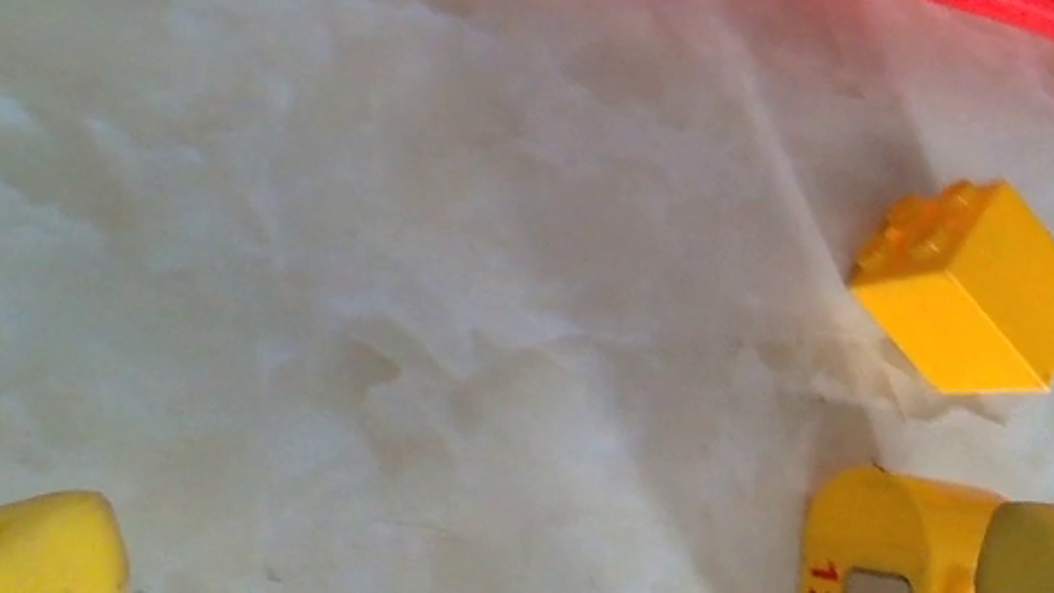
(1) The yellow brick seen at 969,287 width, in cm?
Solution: ~5.4 centimetres.
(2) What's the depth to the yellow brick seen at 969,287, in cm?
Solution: ~18.9 centimetres.
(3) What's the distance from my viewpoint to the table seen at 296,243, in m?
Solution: ~0.166 metres.
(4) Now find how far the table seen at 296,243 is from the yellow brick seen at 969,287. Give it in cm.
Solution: ~14.4 centimetres.
